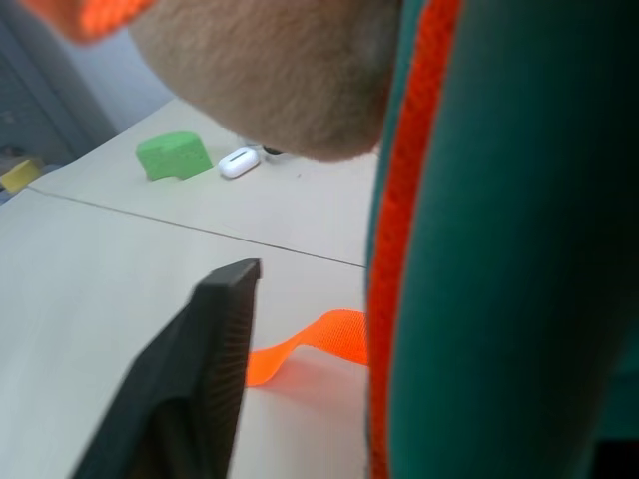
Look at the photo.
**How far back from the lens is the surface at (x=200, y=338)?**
Approximately 66 millimetres.

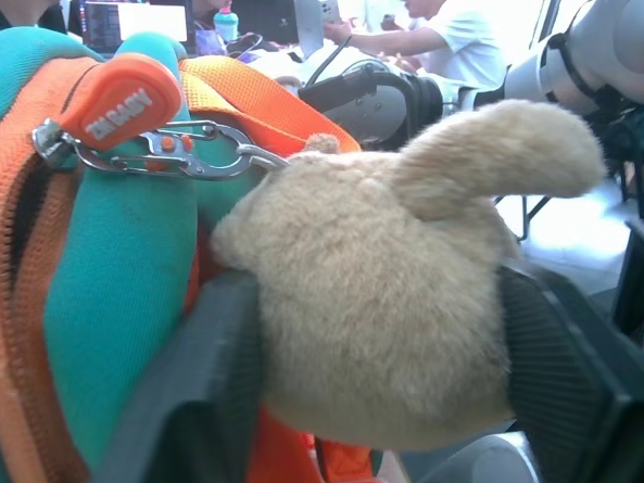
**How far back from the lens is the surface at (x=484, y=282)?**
Approximately 83 millimetres.

